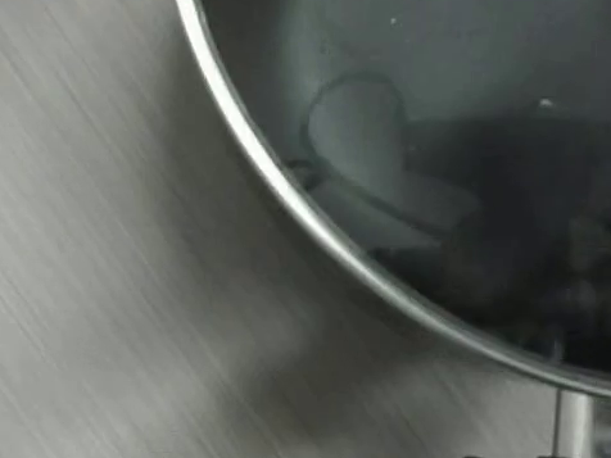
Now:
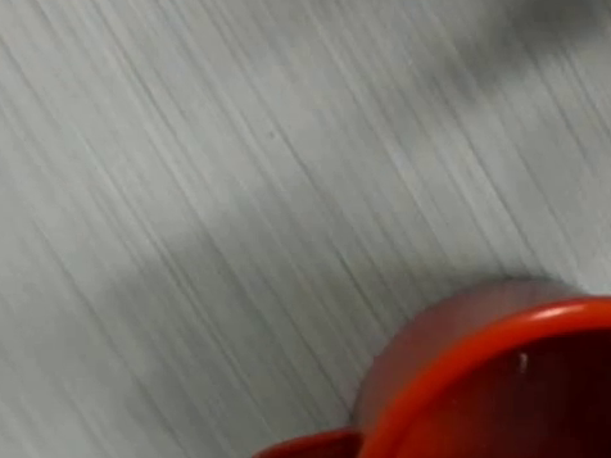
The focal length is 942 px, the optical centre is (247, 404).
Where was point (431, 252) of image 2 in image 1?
out of view
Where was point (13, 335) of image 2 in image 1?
out of view
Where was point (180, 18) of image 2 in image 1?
out of view
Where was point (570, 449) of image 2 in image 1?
out of view
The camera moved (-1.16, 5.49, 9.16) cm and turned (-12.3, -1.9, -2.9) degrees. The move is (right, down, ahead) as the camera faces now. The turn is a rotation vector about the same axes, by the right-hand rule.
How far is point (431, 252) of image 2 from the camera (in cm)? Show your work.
In image 1: out of view, so can't triangulate
Depth by eye ≈ 23.8 cm
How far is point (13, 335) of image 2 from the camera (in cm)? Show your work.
In image 1: out of view, so can't triangulate
Depth by eye ≈ 25.6 cm
